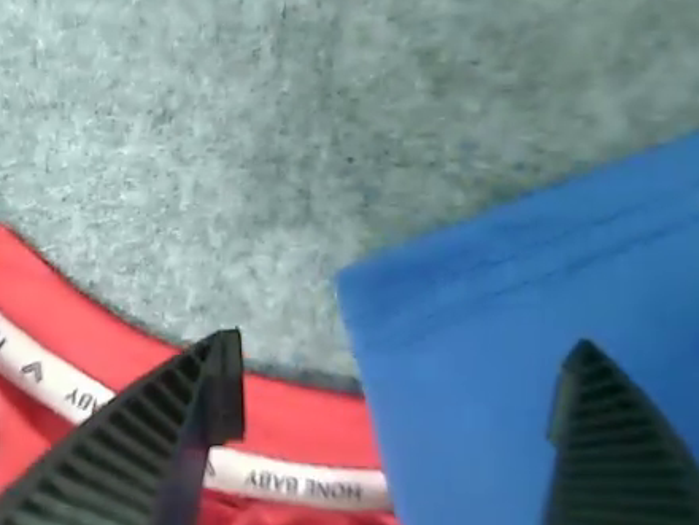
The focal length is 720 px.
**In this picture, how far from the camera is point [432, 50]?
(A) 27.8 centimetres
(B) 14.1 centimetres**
B

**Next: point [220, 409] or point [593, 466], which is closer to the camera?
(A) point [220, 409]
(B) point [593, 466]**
B

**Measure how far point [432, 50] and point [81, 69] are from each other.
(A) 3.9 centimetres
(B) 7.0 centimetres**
B

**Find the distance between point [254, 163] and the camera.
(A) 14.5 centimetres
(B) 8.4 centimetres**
A

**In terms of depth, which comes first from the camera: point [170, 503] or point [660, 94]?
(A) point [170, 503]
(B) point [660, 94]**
A

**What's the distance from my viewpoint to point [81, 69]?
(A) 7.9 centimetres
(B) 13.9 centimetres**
B

